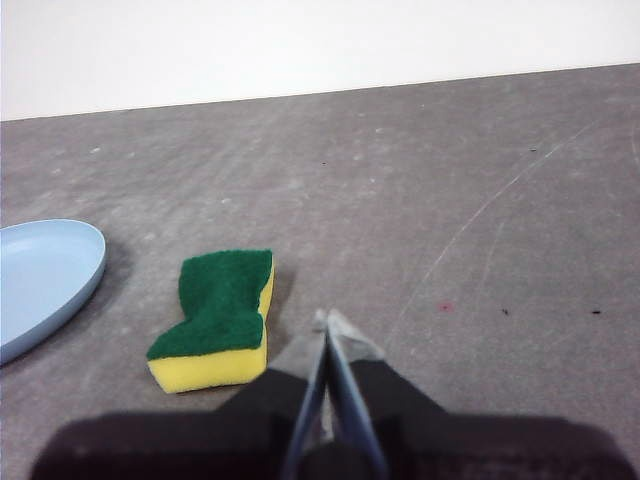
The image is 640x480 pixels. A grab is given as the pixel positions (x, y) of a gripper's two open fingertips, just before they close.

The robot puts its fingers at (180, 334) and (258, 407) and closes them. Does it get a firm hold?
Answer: No

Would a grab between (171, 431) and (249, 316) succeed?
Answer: No

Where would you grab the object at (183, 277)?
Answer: [[166, 325], [284, 321]]

